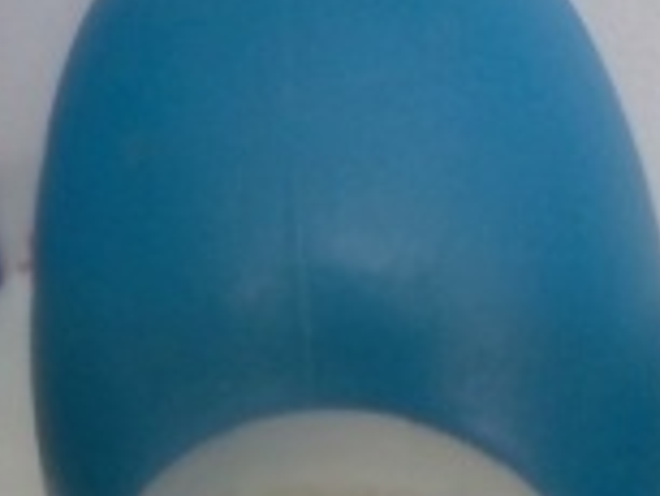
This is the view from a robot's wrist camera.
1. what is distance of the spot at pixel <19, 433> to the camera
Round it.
About 26 centimeters.
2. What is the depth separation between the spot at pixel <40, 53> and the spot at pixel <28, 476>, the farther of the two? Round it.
About 4 centimeters.
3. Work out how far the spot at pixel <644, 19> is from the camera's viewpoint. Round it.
About 21 centimeters.
